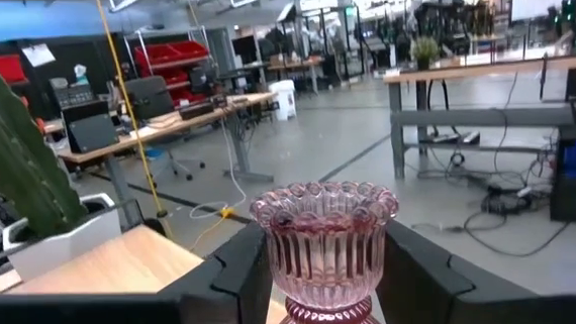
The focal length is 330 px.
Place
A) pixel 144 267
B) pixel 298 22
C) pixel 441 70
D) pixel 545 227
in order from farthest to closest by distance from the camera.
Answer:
pixel 298 22
pixel 441 70
pixel 545 227
pixel 144 267

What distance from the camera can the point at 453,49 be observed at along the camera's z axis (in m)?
2.69

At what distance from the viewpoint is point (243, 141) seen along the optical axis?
323.2 cm

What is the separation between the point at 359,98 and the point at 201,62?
2.73m

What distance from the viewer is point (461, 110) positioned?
234.3cm

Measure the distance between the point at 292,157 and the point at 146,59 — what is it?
10.091ft

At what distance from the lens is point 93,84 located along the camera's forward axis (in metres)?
4.67

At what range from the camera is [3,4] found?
12.812ft

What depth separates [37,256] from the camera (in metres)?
0.39

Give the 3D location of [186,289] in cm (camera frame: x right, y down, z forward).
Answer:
(-1.8, 2.3, 5.8)

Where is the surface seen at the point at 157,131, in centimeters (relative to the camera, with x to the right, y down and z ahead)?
(-91.9, -21.1, 230.2)

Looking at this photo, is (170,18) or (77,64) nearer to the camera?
(77,64)

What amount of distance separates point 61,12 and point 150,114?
2.54 meters

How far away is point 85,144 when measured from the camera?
1.95m

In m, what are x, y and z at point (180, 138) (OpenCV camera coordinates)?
(-1.666, -0.356, 5.081)

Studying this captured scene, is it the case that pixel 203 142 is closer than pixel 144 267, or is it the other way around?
pixel 144 267

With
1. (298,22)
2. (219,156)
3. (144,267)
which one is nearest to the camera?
(144,267)

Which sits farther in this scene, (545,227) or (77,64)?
(77,64)

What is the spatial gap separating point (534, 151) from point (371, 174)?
1.17 metres

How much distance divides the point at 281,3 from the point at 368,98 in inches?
87.14

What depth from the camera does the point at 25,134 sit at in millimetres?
391

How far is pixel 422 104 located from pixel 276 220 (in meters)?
3.13

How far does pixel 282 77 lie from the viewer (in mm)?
6057
